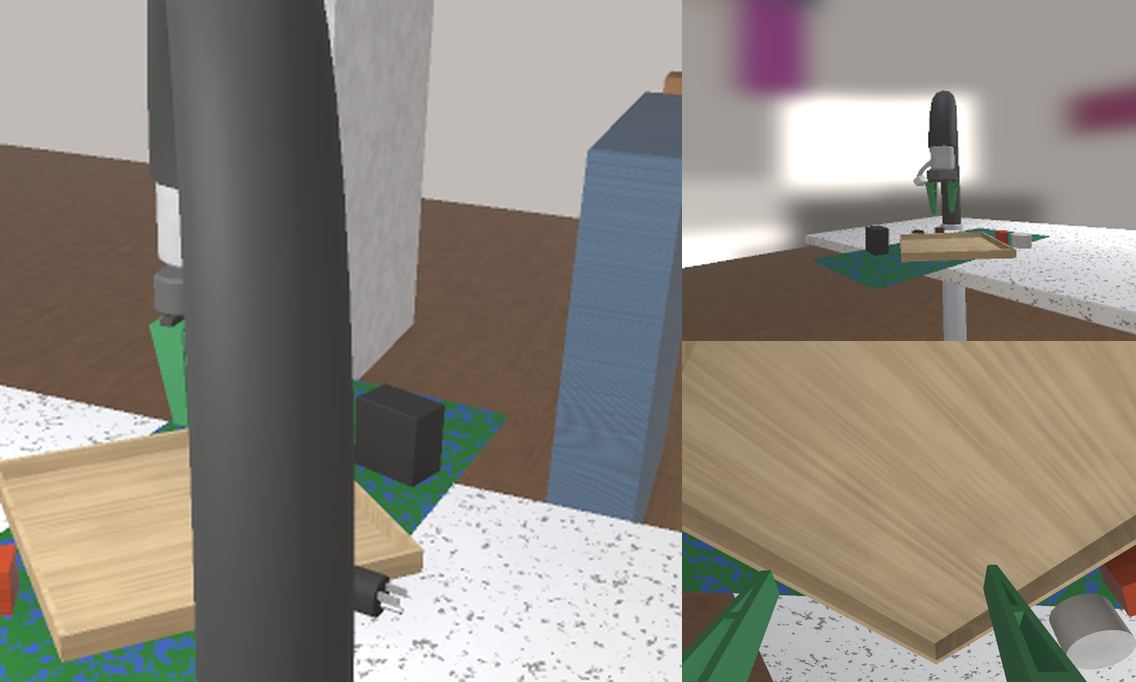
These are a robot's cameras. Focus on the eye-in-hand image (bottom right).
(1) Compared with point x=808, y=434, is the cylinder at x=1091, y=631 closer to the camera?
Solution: No.
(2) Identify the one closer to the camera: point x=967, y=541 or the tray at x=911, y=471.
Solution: The tray at x=911, y=471.
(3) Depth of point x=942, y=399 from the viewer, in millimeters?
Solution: 169 mm.
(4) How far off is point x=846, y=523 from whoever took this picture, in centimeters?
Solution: 21.4 cm.
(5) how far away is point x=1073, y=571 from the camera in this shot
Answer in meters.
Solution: 0.223 m.
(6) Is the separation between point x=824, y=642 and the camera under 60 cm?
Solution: Yes.
